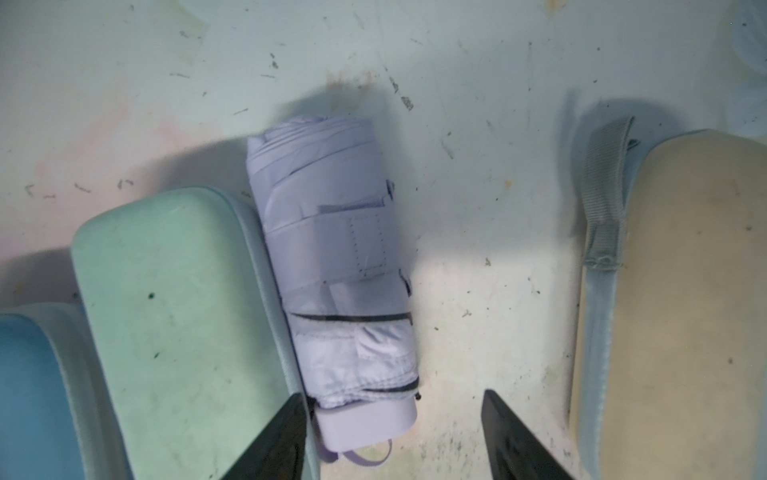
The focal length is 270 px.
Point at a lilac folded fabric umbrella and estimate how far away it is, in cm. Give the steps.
Location: (332, 249)
Edge pixels: (303, 117), (388, 439)
Apparent size = √((388 − 303)² + (439 − 117)²) = 333 px
Physical size ≈ 15.5 cm
Distance from the camera = focal length × physical size ÷ apparent size = 270 × 15.5 ÷ 333 = 12.6 cm
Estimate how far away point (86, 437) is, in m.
0.12
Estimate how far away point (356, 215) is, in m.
0.13
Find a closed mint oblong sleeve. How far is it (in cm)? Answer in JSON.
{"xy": [173, 291], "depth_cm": 11.9}
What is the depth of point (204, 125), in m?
0.16
